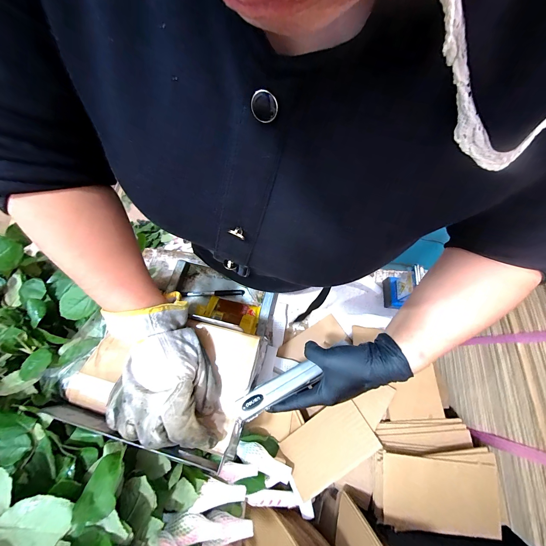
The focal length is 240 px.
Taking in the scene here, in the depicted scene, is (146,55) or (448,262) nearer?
(146,55)

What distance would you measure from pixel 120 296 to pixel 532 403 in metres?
0.485

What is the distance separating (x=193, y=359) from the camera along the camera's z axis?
0.287 meters

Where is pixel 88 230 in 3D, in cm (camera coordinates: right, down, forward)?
(-17.7, -4.0, 23.2)

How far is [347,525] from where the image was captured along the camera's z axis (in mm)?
313

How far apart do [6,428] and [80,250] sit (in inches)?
9.76

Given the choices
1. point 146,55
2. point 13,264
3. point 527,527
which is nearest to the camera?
point 146,55

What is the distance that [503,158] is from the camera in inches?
4.96

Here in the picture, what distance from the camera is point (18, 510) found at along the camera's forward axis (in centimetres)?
22.9

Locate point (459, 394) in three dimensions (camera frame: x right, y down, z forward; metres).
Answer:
(0.303, 0.196, 0.392)

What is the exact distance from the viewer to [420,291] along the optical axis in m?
0.292

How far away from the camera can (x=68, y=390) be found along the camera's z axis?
12.14 inches

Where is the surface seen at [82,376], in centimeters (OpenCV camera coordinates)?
(-24.4, 13.2, 30.9)

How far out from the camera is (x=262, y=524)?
355mm

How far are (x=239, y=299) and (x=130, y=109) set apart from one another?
0.388 m

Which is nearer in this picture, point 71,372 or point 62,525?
point 62,525

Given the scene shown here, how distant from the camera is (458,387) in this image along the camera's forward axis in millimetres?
394

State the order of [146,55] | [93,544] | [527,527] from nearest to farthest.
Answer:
[146,55] → [93,544] → [527,527]

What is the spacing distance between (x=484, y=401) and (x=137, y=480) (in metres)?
0.463

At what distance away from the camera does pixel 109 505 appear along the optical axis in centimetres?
23.7

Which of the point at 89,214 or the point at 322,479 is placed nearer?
the point at 89,214

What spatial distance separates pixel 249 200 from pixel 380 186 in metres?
0.086

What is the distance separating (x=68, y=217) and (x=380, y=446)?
17.71 inches
